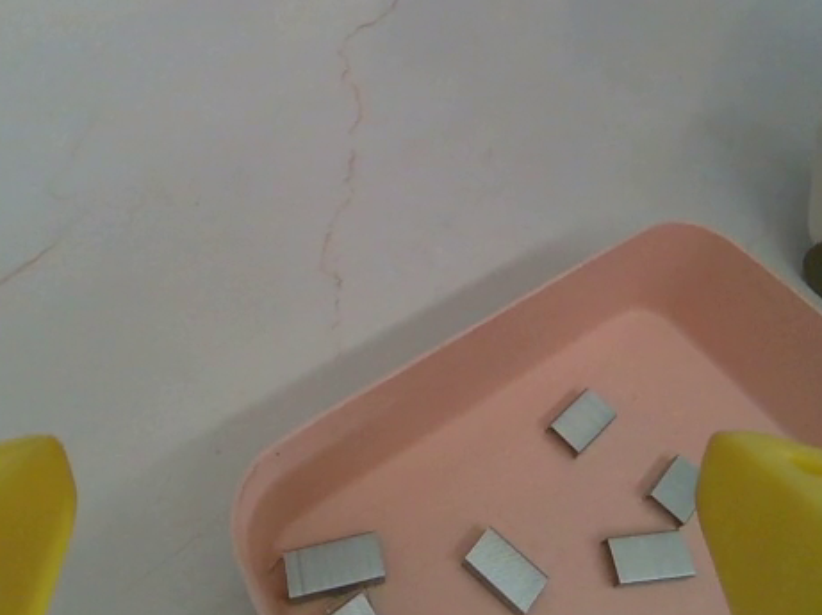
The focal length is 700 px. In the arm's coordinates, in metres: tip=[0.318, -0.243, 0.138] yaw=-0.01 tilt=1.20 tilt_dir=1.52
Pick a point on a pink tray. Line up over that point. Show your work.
Pink tray: at (671, 325)
Where the gripper would land: below the picture
Error right in the picture ≈ 0.115 m
Error up in the picture ≈ 0.104 m
Picture right, in the arm's axes = (cos(yaw), sin(yaw)) = (cos(-0.01), sin(-0.01)) = (1.000, -0.010)
Picture up, in the arm's axes = (-sin(yaw), cos(yaw)) = (0.010, 1.000)
Move = error right × picture right + error up × picture up = 0.115 × (1.000, -0.010) + 0.104 × (0.010, 1.000) = (0.116, 0.103) m
New position = tip + move = (0.318, -0.243) + (0.116, 0.103) = (0.434, -0.140) m
Distance to move = √(0.116² + 0.103²) = 0.155 m
Lined up before moving (within 0.02 m)? 0.155 ≥ 0.02, so no
